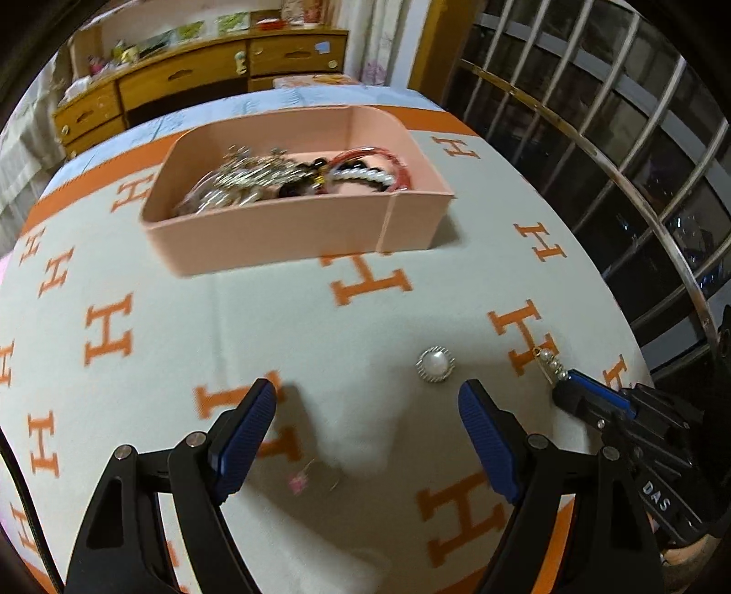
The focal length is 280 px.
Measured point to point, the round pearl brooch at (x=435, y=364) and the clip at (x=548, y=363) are 3.2 inches apart.
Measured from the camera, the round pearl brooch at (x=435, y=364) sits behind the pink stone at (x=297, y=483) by 1.4 inches.
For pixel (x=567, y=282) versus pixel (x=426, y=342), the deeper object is pixel (x=567, y=282).
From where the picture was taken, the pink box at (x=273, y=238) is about 5.6 inches away.
